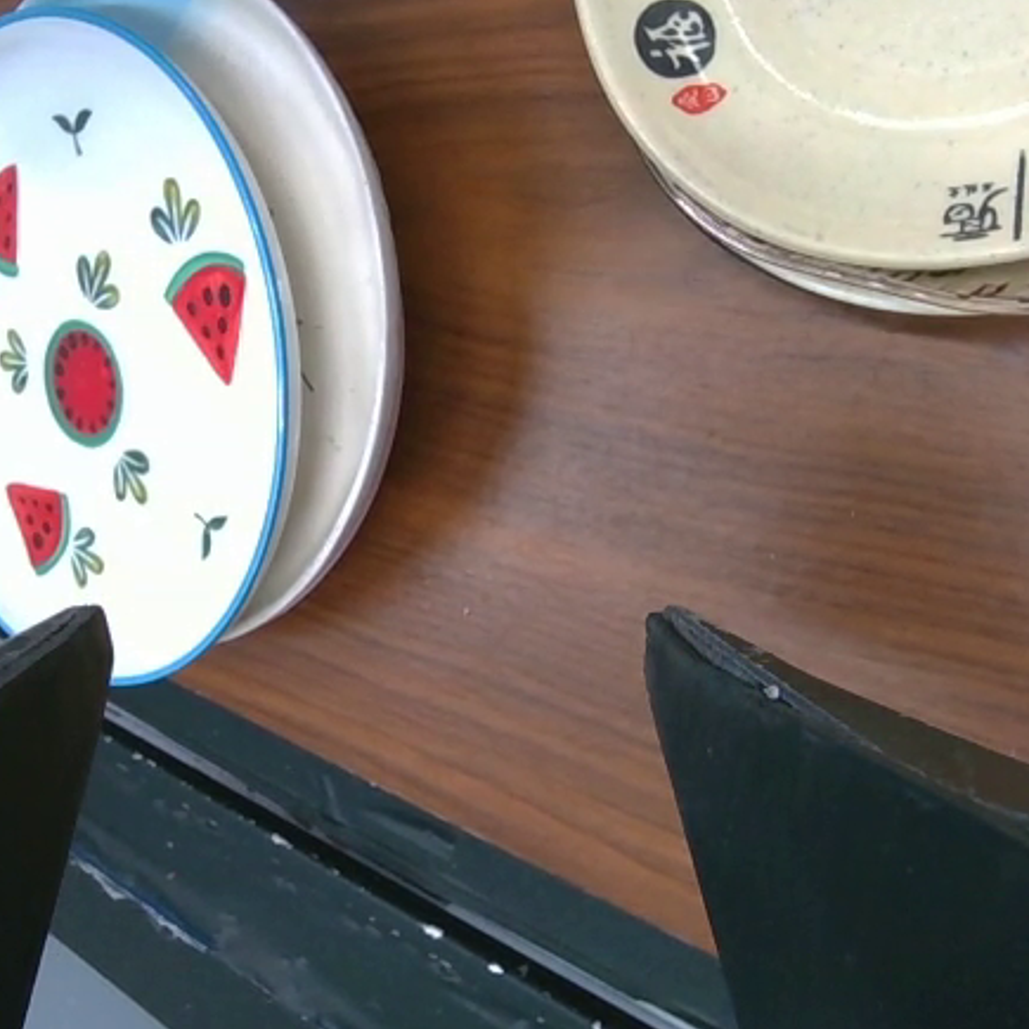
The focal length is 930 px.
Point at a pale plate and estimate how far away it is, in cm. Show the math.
Position in the image: (55, 109)
Opposite edges: (35, 10), (146, 679)
Size in the image = sqrt((146 - 35)^2 + (679 - 10)^2) = 678 px
Actual size: about 19.8 cm
Distance = focal length * actual size / size in the image = 930 * 19.8 / 678 = 27.2 cm
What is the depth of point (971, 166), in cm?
17.7
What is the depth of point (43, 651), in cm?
12.3
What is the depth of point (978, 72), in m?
0.177
